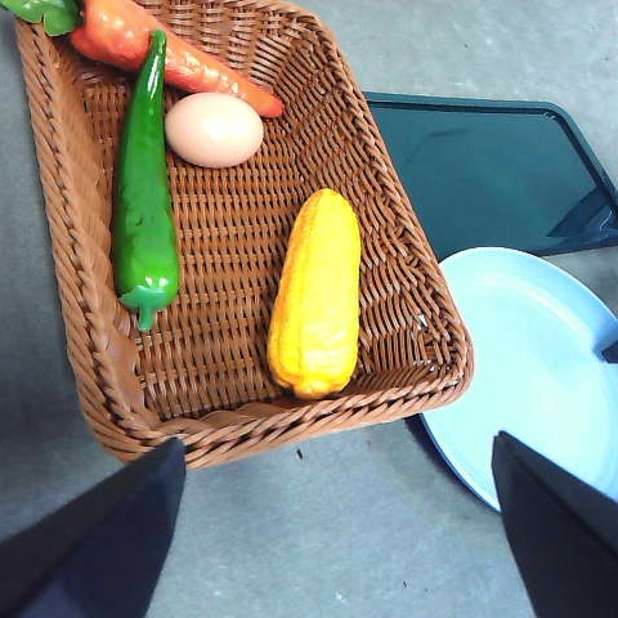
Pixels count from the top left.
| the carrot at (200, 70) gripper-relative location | 0.089 metres to the left, 0.083 metres up, 0.294 metres forward |
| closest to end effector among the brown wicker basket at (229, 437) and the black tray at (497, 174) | The brown wicker basket |
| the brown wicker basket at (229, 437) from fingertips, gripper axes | 0.047 metres to the left, 0.064 metres down, 0.105 metres forward |
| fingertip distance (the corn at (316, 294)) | 0.192 metres |
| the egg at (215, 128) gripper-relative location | 0.076 metres to the left, 0.050 metres up, 0.261 metres forward |
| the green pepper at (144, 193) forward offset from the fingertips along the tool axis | 0.215 metres |
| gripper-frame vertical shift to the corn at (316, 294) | 0.030 metres down |
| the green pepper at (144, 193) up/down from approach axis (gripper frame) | 0.019 metres up |
